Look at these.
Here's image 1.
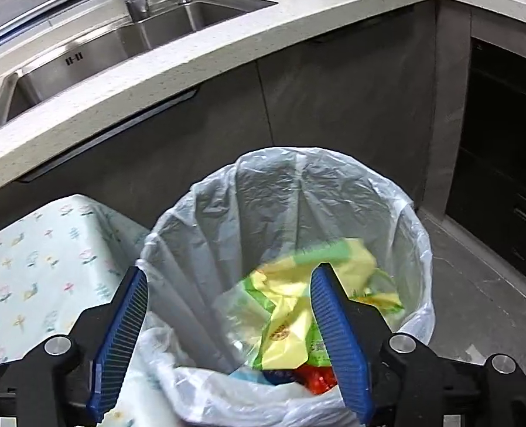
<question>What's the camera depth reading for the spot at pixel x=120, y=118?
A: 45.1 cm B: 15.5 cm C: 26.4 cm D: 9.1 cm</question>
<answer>A</answer>
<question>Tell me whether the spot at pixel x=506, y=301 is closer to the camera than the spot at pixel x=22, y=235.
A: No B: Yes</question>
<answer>A</answer>
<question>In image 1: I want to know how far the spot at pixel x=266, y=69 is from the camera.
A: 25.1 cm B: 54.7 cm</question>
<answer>B</answer>
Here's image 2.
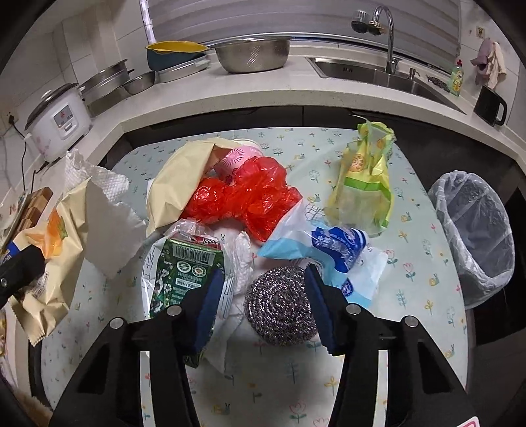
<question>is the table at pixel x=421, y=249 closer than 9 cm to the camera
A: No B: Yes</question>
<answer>A</answer>
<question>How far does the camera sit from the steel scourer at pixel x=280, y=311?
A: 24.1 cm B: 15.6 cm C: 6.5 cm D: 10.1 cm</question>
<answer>B</answer>
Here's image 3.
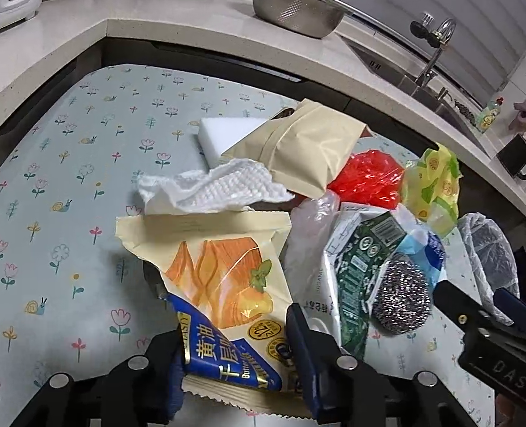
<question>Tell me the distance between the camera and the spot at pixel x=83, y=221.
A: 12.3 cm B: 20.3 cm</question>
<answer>B</answer>
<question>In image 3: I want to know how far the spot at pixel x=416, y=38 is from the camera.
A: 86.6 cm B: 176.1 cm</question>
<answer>A</answer>
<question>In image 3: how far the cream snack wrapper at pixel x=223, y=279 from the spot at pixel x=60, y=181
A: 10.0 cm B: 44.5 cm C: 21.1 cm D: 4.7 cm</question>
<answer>C</answer>
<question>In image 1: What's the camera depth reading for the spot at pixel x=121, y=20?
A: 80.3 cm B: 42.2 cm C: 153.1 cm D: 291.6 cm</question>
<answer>A</answer>
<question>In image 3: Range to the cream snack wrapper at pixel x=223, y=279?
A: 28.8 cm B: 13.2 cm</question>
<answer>B</answer>
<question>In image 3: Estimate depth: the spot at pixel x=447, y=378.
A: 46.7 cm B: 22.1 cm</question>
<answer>B</answer>
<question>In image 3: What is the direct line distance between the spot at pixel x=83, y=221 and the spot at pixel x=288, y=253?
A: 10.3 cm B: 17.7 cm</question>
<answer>B</answer>
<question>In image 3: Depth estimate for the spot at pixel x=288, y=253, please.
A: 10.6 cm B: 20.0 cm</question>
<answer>B</answer>
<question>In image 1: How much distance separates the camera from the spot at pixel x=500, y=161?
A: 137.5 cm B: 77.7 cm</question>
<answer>B</answer>
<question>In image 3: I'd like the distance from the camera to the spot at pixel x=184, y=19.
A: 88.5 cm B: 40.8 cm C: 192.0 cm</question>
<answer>B</answer>
